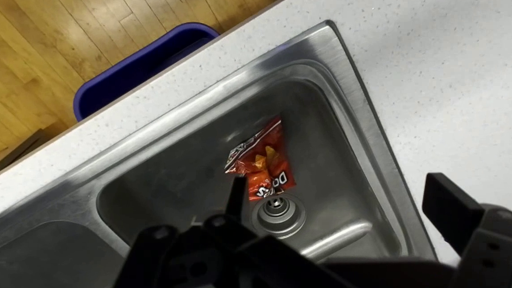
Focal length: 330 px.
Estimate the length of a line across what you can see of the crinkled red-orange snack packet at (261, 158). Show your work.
Physical span ≈ 10.8 cm
Edges: (225, 167), (285, 153)
Apparent span = √((285 − 225)² + (167 − 153)²) = 62 px
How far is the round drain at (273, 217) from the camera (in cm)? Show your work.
Physical span ≈ 11.3 cm
Edges: (253, 225), (303, 208)
Apparent span = √((303 − 253)² + (225 − 208)²) = 53 px
Distance from the camera = focal length × physical span ÷ apparent span = 330 × 11.3 ÷ 53 = 70.4 cm
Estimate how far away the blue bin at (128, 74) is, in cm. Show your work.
Physical span ≈ 35.2 cm
Edges: (73, 107), (206, 25)
Apparent span = √((206 − 73)² + (107 − 25)²) = 156 px
Distance from the camera = focal length × physical span ÷ apparent span = 330 × 35.2 ÷ 156 = 74.5 cm
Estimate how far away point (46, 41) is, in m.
1.121
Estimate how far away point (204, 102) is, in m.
0.401
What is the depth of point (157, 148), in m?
0.426
